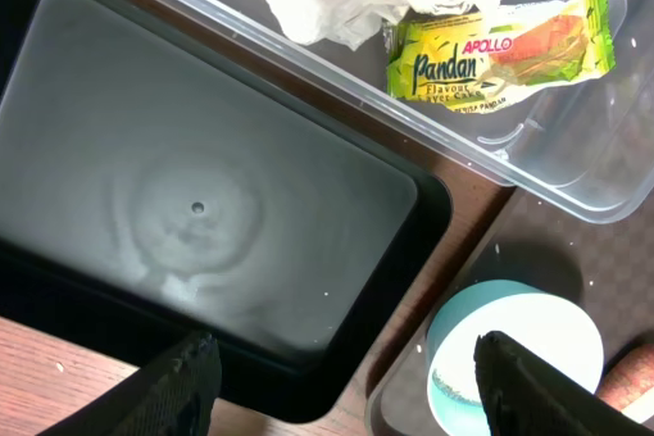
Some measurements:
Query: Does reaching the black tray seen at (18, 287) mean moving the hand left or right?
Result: left
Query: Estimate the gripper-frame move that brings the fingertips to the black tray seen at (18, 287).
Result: 20.3 cm left / 8.6 cm down / 13.6 cm forward
